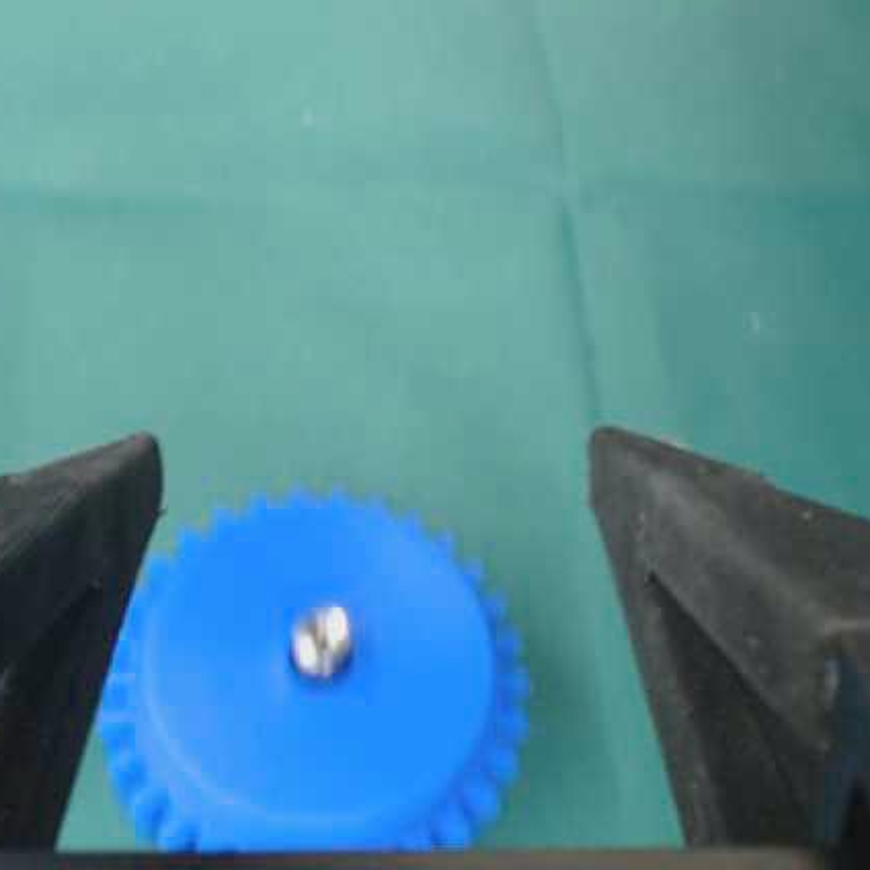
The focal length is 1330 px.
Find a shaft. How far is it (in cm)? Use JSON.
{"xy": [321, 643], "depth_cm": 26.1}
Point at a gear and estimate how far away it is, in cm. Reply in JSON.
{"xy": [224, 717], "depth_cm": 25.5}
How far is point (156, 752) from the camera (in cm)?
25.3
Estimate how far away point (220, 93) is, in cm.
37.9
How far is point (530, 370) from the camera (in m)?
0.347
